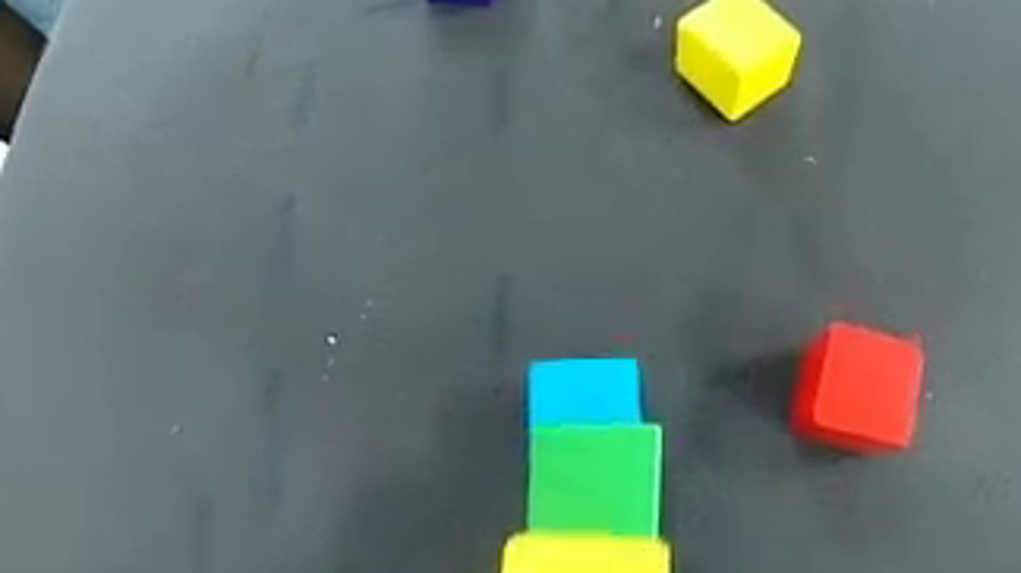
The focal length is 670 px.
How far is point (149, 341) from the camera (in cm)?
24.1
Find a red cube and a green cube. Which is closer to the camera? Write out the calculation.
Red cube: at (858, 398), depth ≈ 17.2 cm
Green cube: at (597, 476), depth ≈ 14.9 cm
Comparison: 14.9 < 17.2
Closer to the camera: green cube
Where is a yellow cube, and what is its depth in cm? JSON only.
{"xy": [738, 45], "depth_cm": 19.3}
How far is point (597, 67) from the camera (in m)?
0.232
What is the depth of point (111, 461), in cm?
23.5
